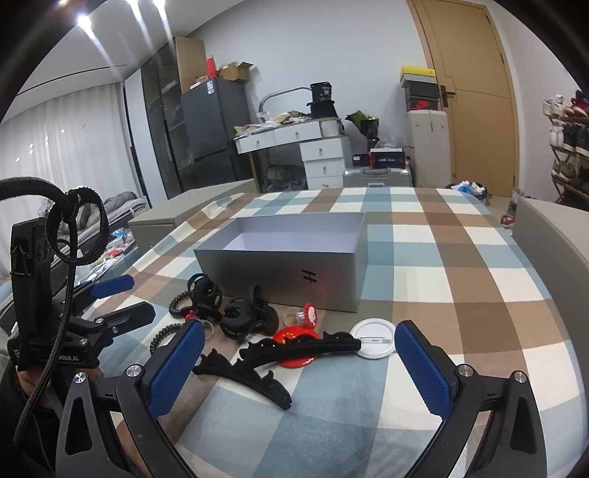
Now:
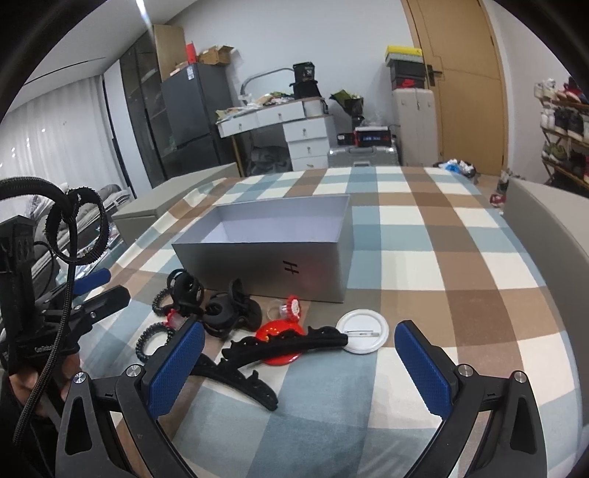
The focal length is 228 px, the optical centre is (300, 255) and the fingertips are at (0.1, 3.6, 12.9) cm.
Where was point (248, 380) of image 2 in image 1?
[263, 379]
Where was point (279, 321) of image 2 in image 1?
[296, 327]
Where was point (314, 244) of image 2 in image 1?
[332, 254]
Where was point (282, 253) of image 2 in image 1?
[301, 262]
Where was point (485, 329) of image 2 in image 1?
[490, 338]
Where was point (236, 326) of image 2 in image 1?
[253, 330]
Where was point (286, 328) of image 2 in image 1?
[302, 333]
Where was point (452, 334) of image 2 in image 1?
[459, 342]
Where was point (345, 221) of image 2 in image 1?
[360, 236]
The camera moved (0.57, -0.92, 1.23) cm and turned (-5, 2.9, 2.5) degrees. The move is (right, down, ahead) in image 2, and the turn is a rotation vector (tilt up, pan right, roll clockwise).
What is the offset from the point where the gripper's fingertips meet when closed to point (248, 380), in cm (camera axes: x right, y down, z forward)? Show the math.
In image 1: (263, 379)
Lens distortion: large, but it mostly cancels out here
Without the rotation = (263, 379) rotated by (5, -2.9, -2.5) degrees = (258, 357)
Disparity in y = 357 - 380 = -23 px
Pixels from centre = 357 - 255 = 102 px
Depth = (focal length × move down - pixels from centre × move ahead) / disparity = (228 × (-0.92) - 102 × 1.23) / (-23) = (-209.76 - 125.46) / (-23) = -335.22 / (-23) = 14.6 cm
Right of the camera ≈ -3.8 cm
Down from the camera ≈ 9.2 cm
Offset = (right, down, depth) - fingertips = (-3.8, 9.2, 14.6) - (0.1, 3.6, 12.9) = (-3.9, 5.6, 1.7) cm
Between the fingers? no
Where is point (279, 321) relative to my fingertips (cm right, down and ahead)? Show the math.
In image 1: (296, 327)
Lens distortion: small
Without the rotation = (296, 327) rotated by (5, -2.9, -2.5) degrees = (287, 306)
Disparity in y = 306 - 321 = -15 px
Pixels from centre = 306 - 255 = 51 px
Depth = (focal length × move down - pixels from centre × move ahead) / disparity = (228 × (-0.92) - 51 × 1.23) / (-15) = (-209.76 - 62.73) / (-15) = -272.49 / (-15) = 18.2 cm
Right of the camera ≈ -1.7 cm
Down from the camera ≈ 5.5 cm
Offset = (right, down, depth) - fingertips = (-1.7, 5.5, 18.2) - (0.1, 3.6, 12.9) = (-1.8, 1.9, 5.3) cm
Between the fingers? no
